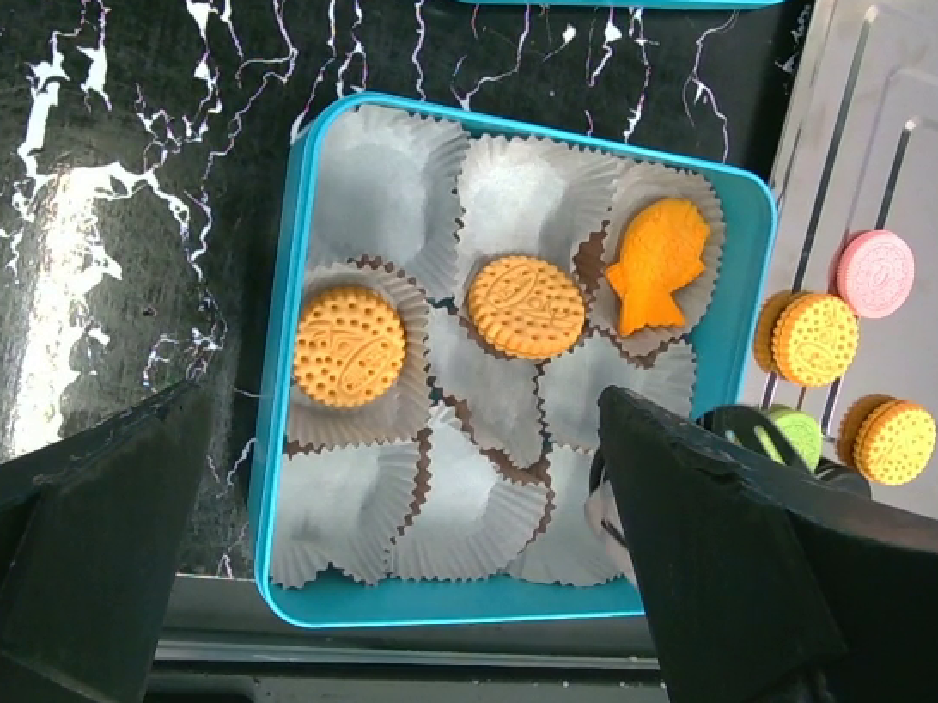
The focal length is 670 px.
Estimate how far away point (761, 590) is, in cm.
8.3
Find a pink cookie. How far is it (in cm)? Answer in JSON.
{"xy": [875, 272], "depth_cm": 34.2}
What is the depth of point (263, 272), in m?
0.264
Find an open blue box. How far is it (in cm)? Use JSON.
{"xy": [435, 617], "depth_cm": 24.9}
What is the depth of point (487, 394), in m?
0.271
